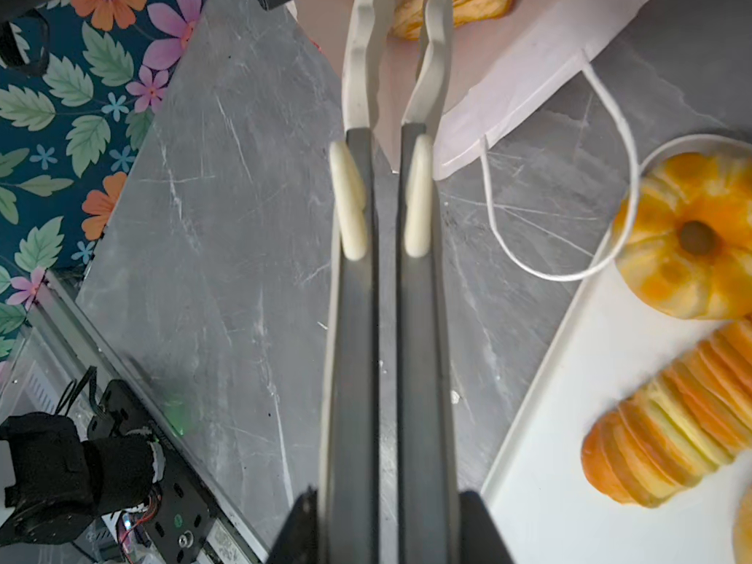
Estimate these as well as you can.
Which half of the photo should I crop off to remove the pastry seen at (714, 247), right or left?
right
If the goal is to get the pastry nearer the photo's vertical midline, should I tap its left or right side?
right
